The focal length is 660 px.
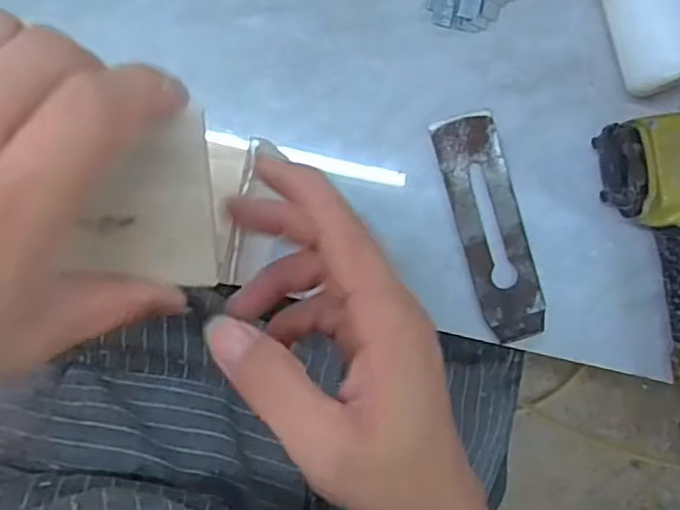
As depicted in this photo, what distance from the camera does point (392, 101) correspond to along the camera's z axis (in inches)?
17.32

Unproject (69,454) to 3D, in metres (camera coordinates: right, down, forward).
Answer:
(-0.146, 0.109, 0.388)

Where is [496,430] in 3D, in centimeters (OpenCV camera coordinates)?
(10.9, 12.2, 45.1)

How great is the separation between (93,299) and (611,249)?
1.103 ft

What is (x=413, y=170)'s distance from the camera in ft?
1.44

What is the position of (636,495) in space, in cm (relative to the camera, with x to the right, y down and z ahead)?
(53.0, 43.2, 112.6)

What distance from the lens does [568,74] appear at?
0.43 metres

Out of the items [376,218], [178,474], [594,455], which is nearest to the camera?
[178,474]

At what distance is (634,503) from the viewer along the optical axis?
1.13m

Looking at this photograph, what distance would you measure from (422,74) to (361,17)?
54mm

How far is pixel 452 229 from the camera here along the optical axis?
442mm

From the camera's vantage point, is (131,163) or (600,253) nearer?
(131,163)

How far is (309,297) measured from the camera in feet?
1.04

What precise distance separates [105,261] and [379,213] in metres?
0.21

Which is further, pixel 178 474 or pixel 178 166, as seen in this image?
pixel 178 474

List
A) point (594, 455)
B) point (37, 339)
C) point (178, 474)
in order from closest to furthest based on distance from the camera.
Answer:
point (37, 339)
point (178, 474)
point (594, 455)

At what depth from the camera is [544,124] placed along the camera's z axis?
43.6 cm

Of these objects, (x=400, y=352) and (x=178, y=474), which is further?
(x=178, y=474)

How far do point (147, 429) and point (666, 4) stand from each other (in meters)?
0.40

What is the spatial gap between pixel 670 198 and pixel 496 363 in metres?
0.17

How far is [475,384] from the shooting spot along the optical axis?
0.45m

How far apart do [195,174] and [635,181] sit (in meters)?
0.27

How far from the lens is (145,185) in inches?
9.94
